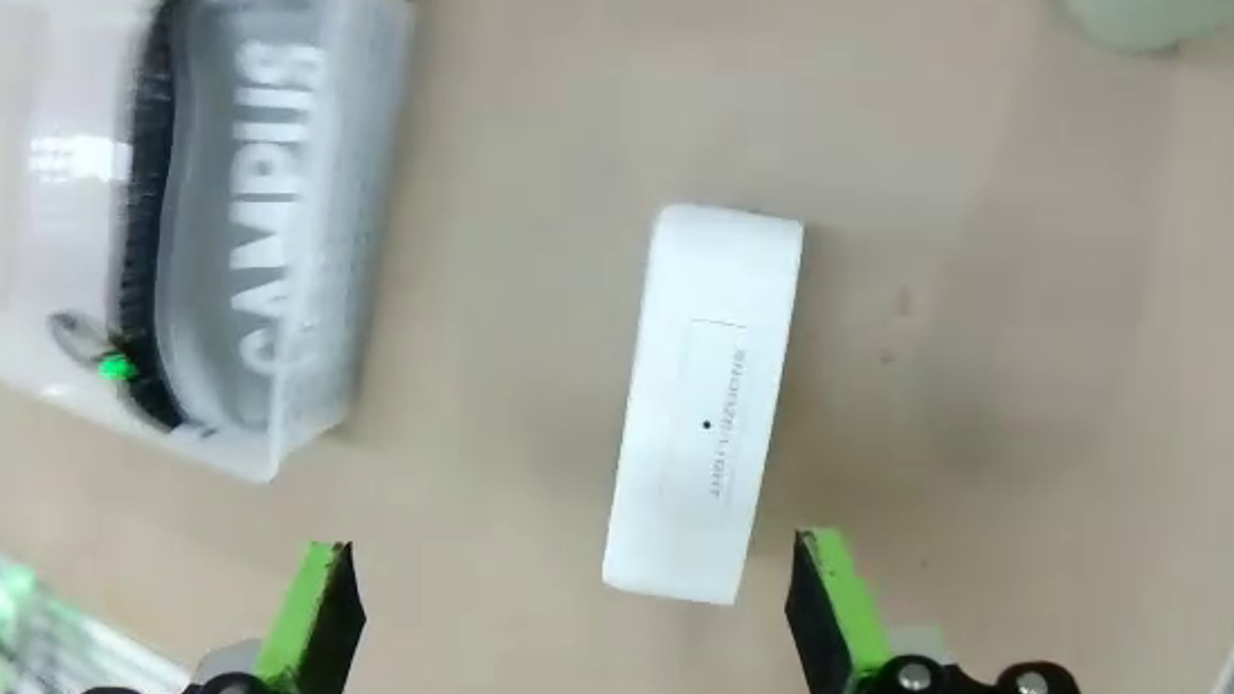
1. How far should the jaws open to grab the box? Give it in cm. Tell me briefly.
I'd say 4.7 centimeters.
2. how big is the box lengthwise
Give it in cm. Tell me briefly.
Somewhere around 13.1 centimeters.
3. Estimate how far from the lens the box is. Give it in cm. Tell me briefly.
Close to 24.9 centimeters.
